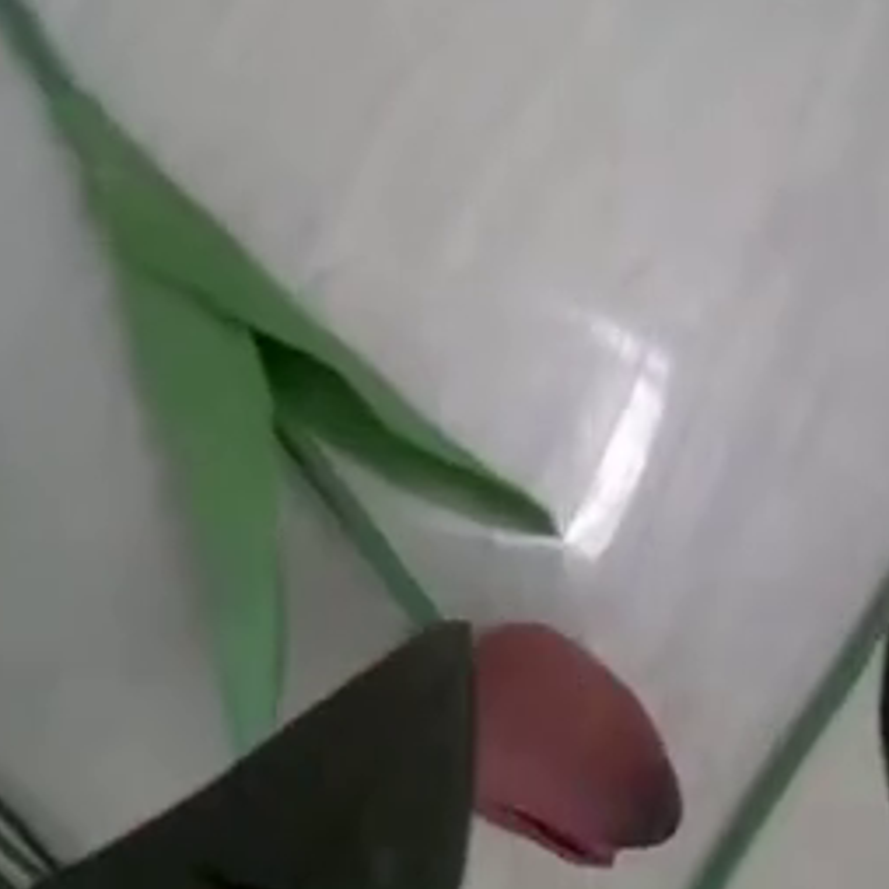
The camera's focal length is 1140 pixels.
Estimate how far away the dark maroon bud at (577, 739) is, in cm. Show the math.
Actual size ≈ 3.6 cm
Endpoints: (577, 645), (577, 862)
Apparent size = 862 - 645 = 217 px
Depth = focal length * actual size / apparent size = 1140 * 3.6 / 217 = 18.9 cm
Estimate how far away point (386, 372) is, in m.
0.203
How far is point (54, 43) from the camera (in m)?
0.187
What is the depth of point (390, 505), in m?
0.200
